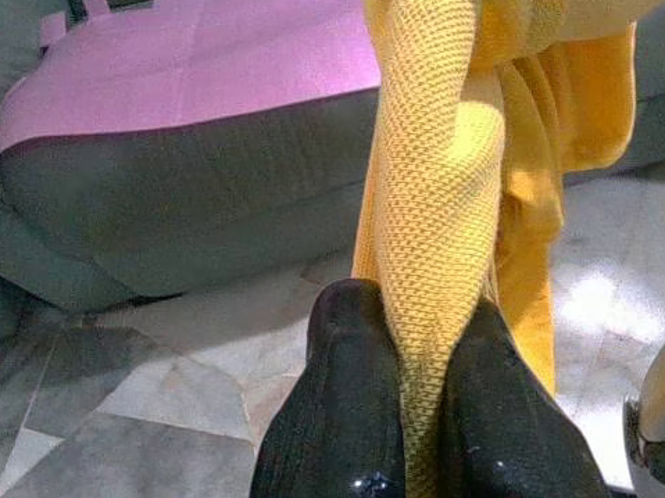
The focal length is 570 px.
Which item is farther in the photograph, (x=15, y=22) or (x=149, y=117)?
(x=15, y=22)

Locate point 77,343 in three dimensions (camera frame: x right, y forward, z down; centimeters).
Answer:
(-50.7, 113.5, 18.9)

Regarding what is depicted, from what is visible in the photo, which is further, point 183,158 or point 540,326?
point 183,158

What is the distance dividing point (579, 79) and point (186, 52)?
823 millimetres

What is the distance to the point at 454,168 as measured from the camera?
74mm

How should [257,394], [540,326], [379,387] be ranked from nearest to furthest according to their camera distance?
[379,387], [540,326], [257,394]

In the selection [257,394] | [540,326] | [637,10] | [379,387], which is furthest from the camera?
[257,394]

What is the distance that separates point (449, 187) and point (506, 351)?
22mm

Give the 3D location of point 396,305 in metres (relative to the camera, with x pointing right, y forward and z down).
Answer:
(0.008, 0.073, 0.008)

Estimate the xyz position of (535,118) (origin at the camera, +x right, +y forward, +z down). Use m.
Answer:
(0.049, 0.135, -0.032)

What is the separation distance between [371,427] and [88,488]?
3.402 feet

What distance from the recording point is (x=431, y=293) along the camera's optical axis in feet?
0.24

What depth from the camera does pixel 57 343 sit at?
114.9cm

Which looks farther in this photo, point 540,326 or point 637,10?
point 540,326

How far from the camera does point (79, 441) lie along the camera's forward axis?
99.3 centimetres

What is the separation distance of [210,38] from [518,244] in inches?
33.90

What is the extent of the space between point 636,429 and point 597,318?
1.574 feet

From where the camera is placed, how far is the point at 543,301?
151 millimetres

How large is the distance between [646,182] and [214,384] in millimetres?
879

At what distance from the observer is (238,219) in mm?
927

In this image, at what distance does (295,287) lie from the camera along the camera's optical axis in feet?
3.55

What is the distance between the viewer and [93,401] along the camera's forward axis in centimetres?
103.8

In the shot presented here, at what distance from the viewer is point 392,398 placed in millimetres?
63
